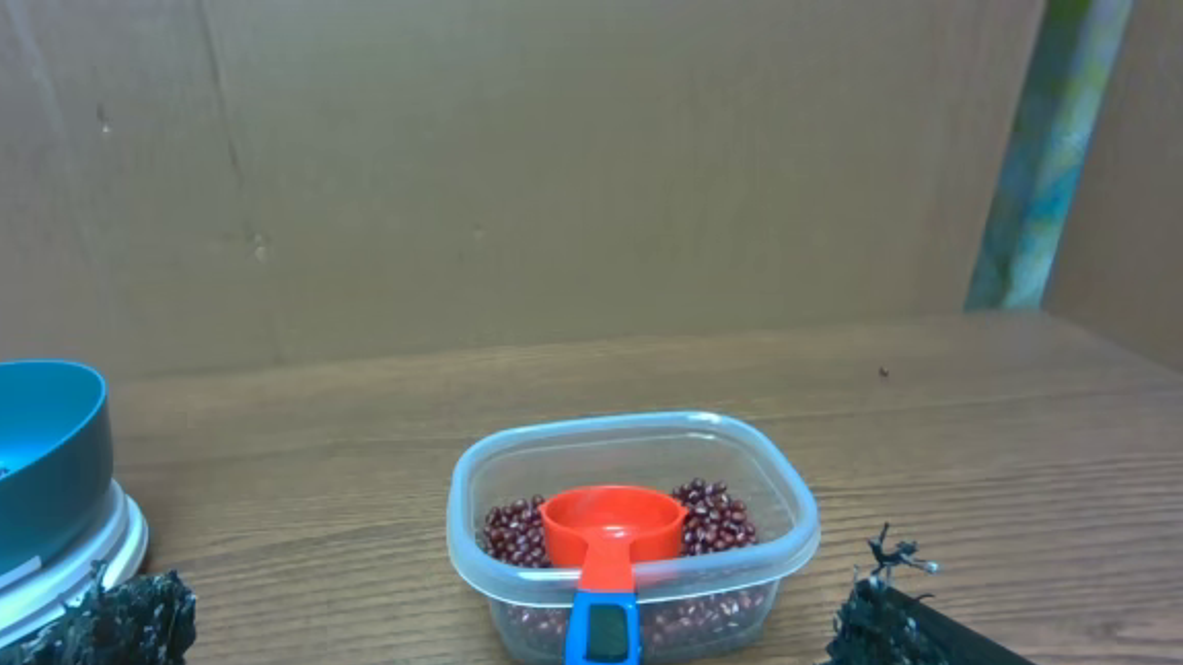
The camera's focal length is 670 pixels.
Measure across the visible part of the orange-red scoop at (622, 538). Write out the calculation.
Physical size: about 5.8 cm
Endpoints: (546, 538), (679, 538)
Size in the image = 679 - 546 = 133 px
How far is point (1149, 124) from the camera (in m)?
0.53
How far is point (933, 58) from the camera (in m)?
0.54
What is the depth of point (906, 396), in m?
0.50
